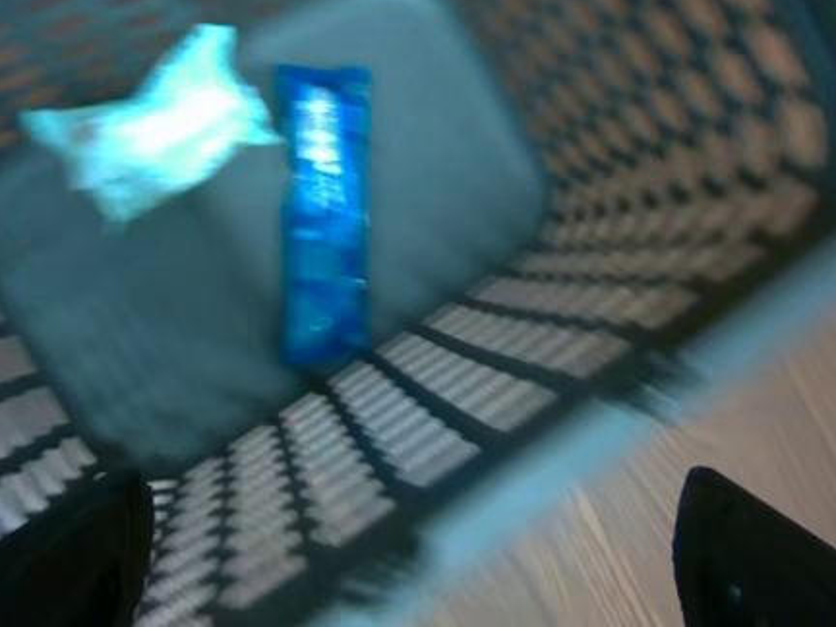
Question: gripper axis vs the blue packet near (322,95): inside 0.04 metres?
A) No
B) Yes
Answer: A

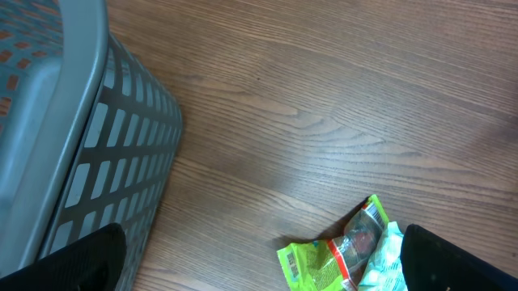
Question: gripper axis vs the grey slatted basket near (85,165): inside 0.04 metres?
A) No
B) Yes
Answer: A

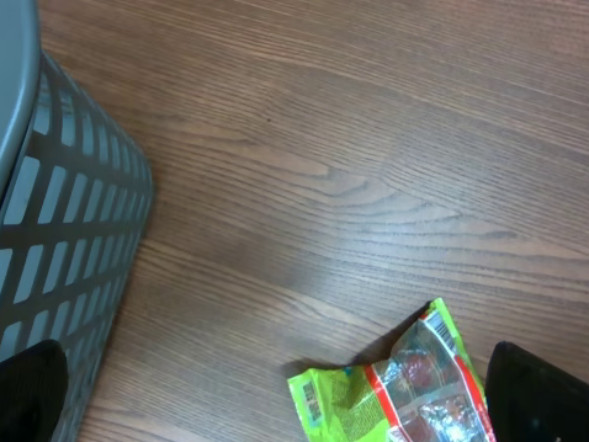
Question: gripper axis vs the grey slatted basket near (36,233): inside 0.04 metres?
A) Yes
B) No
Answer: B

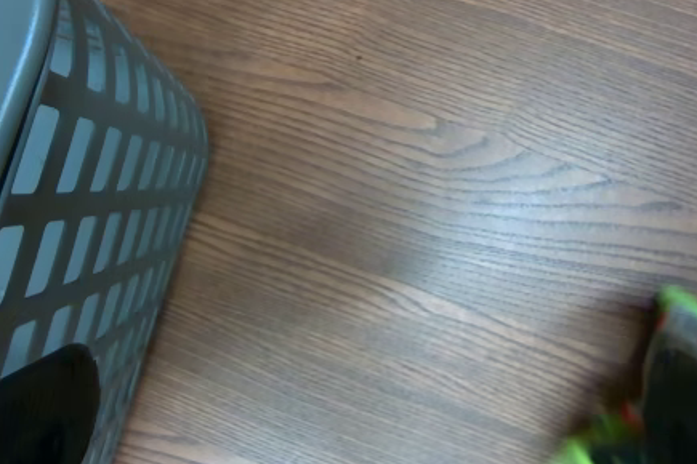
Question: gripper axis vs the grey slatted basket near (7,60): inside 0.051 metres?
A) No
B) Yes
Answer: A

